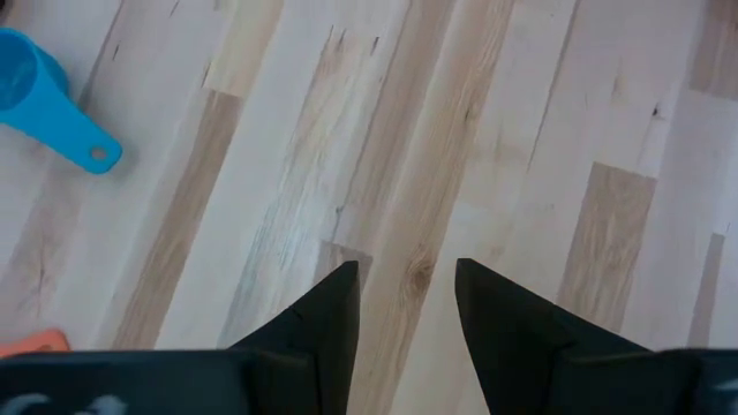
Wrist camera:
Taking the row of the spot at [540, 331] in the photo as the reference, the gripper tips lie above it.
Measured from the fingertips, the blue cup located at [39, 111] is 30cm away.
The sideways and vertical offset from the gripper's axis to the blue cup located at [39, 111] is 24cm to the left and 3cm up.
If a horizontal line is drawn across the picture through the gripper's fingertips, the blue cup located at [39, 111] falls above it.
